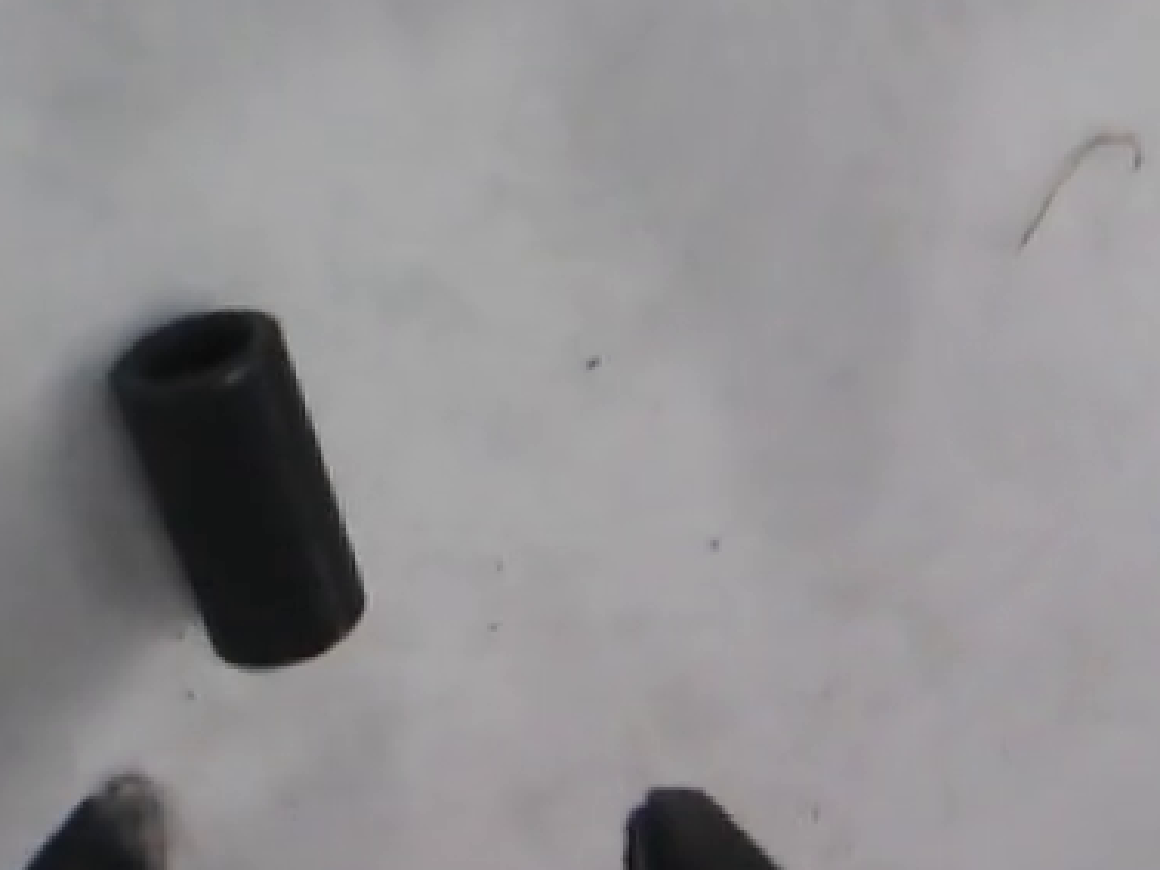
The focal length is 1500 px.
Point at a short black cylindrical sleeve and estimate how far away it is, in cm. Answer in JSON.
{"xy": [242, 485], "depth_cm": 14.6}
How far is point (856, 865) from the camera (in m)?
0.257
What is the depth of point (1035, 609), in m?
0.253
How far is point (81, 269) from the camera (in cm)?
15.1
